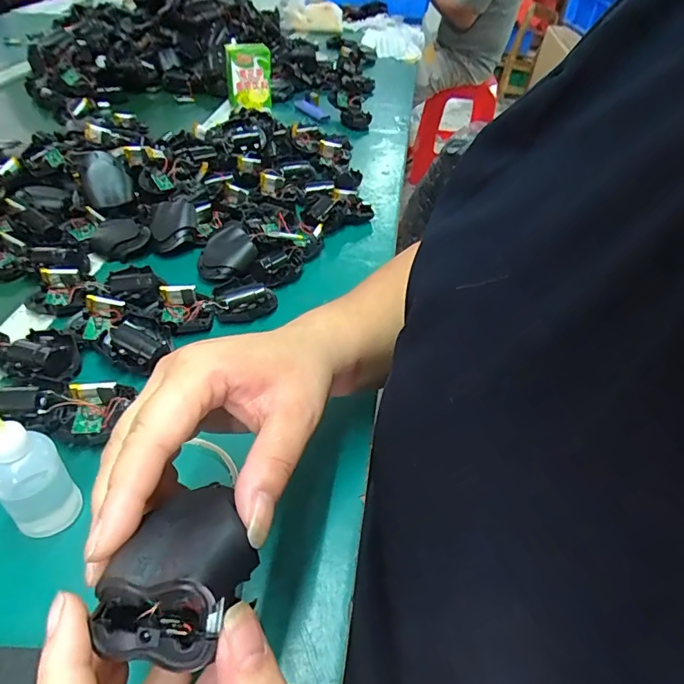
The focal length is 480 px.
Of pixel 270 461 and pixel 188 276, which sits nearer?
pixel 270 461

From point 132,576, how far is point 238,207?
0.510 meters

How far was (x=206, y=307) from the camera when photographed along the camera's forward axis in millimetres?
457

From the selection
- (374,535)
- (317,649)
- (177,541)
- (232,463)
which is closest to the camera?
(177,541)

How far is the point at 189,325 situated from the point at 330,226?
22.2 cm

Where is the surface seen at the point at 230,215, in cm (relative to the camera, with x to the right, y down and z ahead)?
(-13.3, -15.1, 57.6)

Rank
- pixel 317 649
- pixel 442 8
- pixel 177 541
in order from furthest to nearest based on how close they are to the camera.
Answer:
pixel 442 8 → pixel 317 649 → pixel 177 541

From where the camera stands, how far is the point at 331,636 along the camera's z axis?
0.278 meters

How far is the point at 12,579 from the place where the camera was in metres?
0.286

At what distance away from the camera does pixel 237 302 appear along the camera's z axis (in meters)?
0.461

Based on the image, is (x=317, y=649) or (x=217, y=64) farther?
(x=217, y=64)

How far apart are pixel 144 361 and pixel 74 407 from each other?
61mm

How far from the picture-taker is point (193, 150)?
63.6 centimetres

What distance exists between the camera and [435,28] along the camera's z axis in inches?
69.73

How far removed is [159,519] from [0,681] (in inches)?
5.53

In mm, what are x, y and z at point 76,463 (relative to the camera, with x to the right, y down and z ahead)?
(-188, 86, 341)

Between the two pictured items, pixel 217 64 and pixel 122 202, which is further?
pixel 217 64

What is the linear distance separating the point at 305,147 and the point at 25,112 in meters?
0.477

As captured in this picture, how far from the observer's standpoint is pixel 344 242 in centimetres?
57.8

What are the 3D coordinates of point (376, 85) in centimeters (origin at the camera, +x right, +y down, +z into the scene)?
(6.8, -51.1, 96.0)

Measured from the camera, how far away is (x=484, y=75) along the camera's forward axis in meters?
1.882

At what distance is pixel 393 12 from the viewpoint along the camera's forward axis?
136.6 cm

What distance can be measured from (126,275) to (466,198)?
353mm
